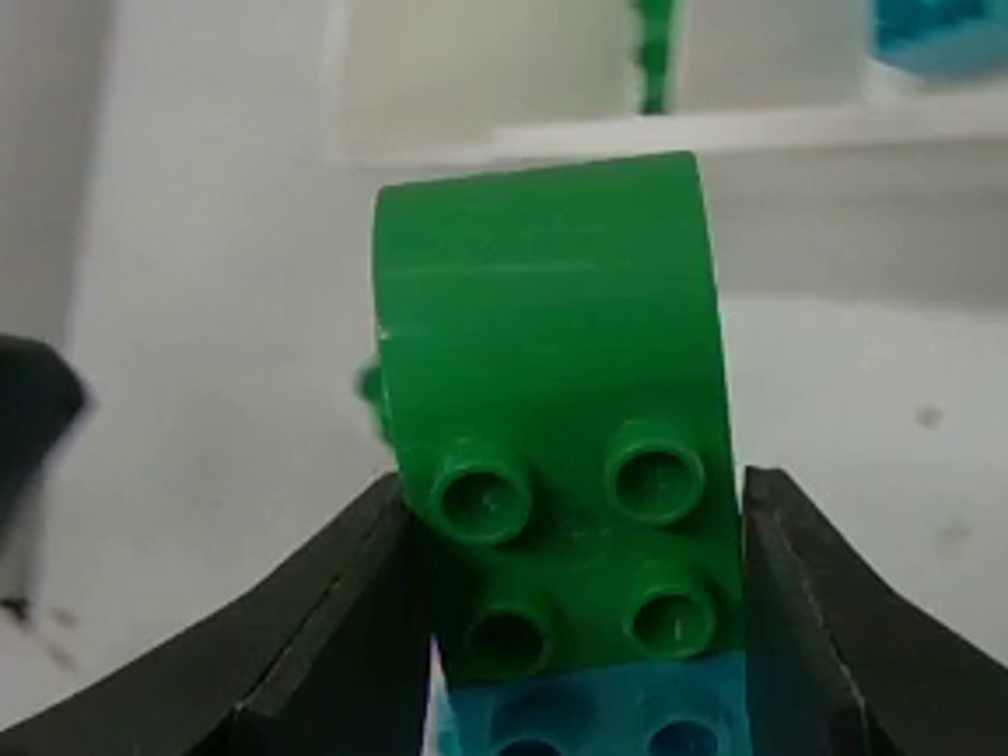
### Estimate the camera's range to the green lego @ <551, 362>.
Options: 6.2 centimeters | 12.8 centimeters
12.8 centimeters

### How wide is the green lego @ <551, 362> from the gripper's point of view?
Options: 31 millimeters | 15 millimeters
31 millimeters

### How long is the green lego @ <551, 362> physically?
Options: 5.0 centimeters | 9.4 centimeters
5.0 centimeters

